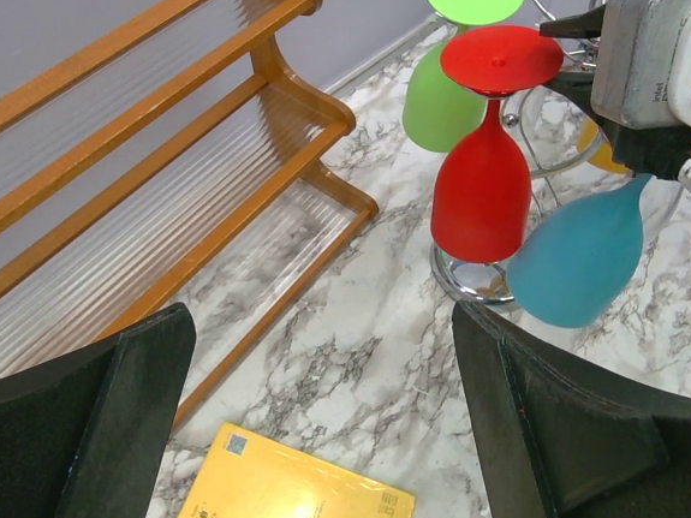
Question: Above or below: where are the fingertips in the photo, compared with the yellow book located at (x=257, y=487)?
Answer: above

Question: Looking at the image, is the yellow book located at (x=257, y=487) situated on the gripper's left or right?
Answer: left

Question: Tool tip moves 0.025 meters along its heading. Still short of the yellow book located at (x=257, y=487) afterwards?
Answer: yes

